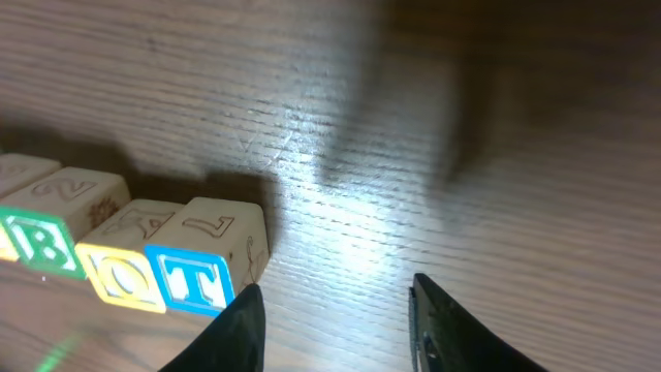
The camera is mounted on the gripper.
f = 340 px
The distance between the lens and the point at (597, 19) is 3.1 in.
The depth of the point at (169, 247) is 4.2 in.
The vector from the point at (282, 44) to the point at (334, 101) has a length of 0.9 in.
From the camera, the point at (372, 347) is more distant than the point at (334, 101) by 2.1 in.
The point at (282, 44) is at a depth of 3.9 in.
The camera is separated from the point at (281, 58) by 3.9 in.
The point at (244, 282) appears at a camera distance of 4.6 in.
